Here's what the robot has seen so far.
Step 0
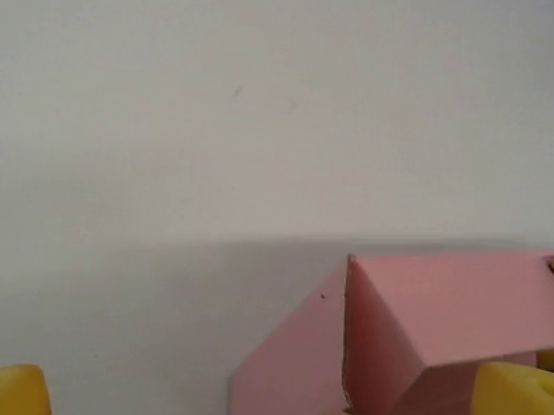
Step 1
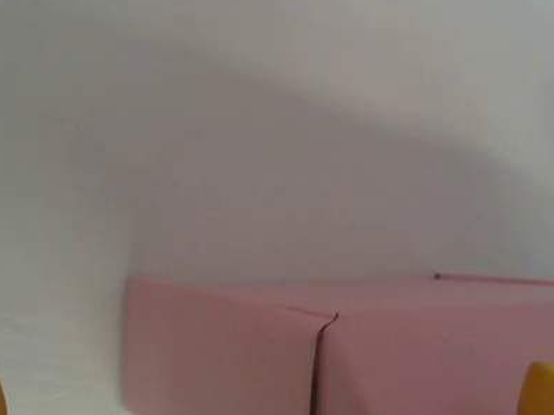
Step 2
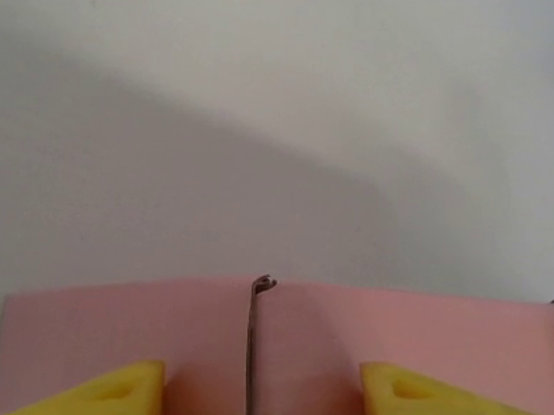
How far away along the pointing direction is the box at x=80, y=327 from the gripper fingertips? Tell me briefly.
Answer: 2.9 cm or so.
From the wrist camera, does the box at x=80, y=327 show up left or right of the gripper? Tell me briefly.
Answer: Pretty sure it's left.
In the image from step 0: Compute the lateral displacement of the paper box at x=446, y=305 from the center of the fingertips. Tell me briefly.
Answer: I'd say 5.2 cm to the right.
